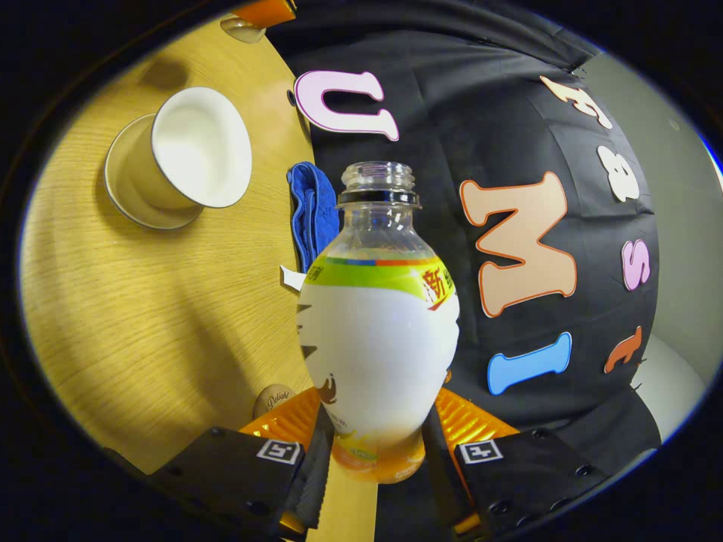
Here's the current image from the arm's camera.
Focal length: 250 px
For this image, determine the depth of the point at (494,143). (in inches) approximately 18.3 in
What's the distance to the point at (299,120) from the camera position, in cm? approximately 48.4 cm
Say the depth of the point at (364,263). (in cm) approximately 7.5 cm
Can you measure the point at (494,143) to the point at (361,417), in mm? approximately 671 mm
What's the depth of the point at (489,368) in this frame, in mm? approximately 546 mm
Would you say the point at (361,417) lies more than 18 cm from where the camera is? no
